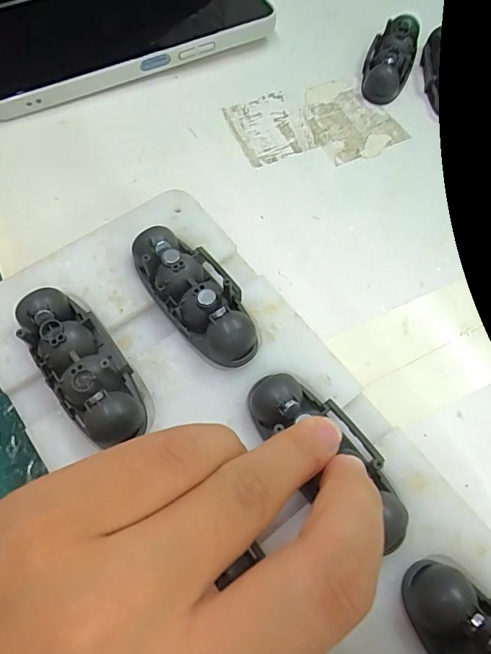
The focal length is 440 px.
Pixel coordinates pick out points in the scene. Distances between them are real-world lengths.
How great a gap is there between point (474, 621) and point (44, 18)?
37.5cm

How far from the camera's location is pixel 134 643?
77mm

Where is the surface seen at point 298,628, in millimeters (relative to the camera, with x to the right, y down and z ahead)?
(10, 55, 81)

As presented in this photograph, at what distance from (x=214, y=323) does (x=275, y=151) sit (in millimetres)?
119

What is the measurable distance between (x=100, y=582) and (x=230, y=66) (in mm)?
254

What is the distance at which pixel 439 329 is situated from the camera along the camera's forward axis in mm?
188

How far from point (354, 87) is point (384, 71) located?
0.057ft

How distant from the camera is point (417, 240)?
0.675ft

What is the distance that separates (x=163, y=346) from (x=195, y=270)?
0.099 ft

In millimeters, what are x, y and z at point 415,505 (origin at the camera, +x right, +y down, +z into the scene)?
(54, 57, 142)

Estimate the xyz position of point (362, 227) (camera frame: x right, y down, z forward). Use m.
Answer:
(0.055, -0.046, 0.207)

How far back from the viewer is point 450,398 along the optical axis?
17.7 cm

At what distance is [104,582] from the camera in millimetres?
79

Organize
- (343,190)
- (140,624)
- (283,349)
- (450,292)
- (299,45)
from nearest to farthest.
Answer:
(140,624)
(283,349)
(450,292)
(343,190)
(299,45)

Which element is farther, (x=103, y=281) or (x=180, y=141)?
(x=180, y=141)

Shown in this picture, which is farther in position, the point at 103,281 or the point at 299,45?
the point at 299,45

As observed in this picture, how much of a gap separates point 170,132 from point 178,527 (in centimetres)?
19.9

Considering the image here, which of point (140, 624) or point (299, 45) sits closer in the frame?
point (140, 624)

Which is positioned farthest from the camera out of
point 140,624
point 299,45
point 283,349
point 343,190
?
point 299,45

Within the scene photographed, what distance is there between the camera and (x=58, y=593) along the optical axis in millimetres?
78

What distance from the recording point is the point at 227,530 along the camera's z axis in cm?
9.2

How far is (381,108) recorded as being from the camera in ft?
0.786

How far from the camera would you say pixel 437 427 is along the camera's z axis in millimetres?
172
